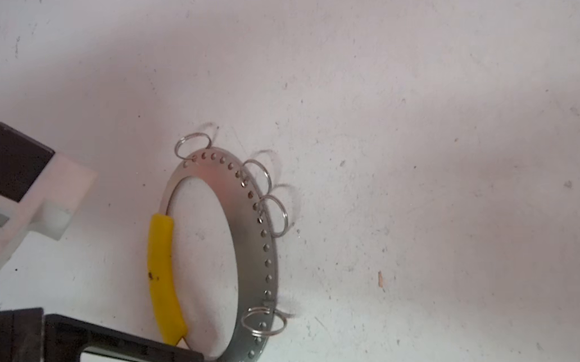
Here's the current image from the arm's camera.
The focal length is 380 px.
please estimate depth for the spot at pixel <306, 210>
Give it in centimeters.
21.1 centimeters
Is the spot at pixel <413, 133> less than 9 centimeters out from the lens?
no
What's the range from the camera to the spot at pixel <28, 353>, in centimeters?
14.2 centimeters
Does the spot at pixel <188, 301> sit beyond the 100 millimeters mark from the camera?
yes
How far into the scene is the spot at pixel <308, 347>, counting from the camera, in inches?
7.6 inches
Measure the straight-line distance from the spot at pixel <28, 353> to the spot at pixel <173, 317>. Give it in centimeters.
10.1 centimeters
